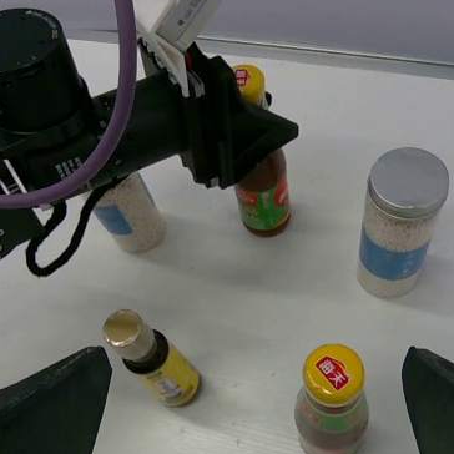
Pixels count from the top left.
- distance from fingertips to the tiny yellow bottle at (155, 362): 22.7 centimeters
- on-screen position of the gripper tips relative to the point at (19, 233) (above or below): Below
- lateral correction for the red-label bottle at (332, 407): Right
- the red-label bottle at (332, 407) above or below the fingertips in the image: Below
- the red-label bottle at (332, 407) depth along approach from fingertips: 4.5 centimeters
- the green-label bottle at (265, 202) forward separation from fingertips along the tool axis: 27.9 centimeters
